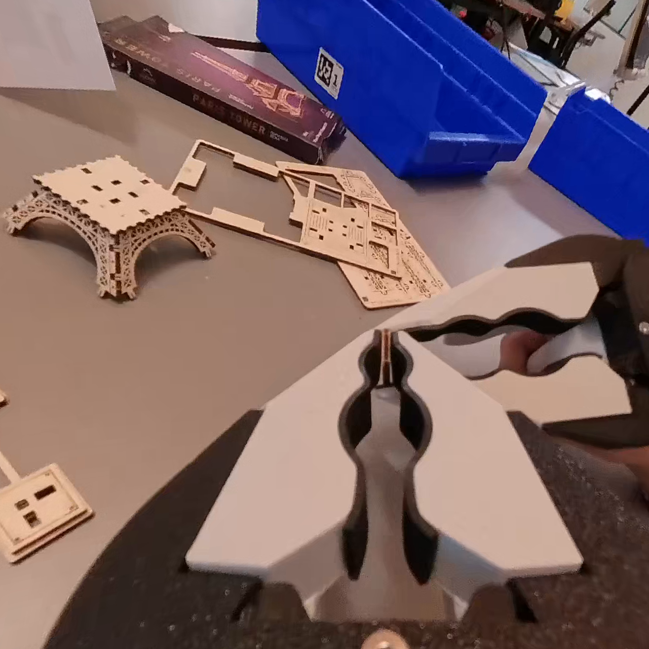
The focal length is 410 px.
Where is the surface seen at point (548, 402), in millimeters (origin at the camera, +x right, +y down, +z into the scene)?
(87, 30, 143)

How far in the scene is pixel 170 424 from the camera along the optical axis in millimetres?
191

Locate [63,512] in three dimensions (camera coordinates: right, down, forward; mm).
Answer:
(-89, 67, 152)

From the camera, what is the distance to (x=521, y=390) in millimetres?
145

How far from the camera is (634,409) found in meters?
0.143

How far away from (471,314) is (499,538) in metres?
0.106

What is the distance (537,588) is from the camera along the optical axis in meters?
0.052

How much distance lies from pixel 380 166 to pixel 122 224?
28.9 cm

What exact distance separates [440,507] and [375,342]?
6.3 centimetres

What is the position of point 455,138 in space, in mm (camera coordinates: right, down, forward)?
(134, -181, 414)

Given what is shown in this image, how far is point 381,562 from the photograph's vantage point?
0.170 meters

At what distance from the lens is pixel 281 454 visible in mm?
84

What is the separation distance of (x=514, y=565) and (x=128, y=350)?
0.649ft

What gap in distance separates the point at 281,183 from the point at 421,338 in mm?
238

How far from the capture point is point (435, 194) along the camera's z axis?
441 mm

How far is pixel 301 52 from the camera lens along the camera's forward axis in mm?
491

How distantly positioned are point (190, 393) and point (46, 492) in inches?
2.56

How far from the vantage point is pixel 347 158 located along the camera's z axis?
423 millimetres
